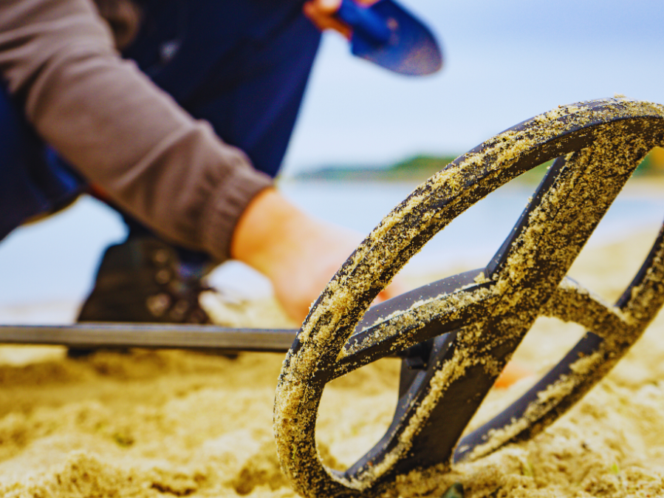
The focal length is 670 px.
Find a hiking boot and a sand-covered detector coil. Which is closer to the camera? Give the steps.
Hiking boot: pixel (143, 287), depth ≈ 77.6 cm
Sand-covered detector coil: pixel (490, 295), depth ≈ 36.1 cm
Compare the depths: 36.1 < 77.6
Closer to the camera: sand-covered detector coil
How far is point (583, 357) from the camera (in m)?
0.439
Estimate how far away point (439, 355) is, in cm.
38.0
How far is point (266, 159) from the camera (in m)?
0.870
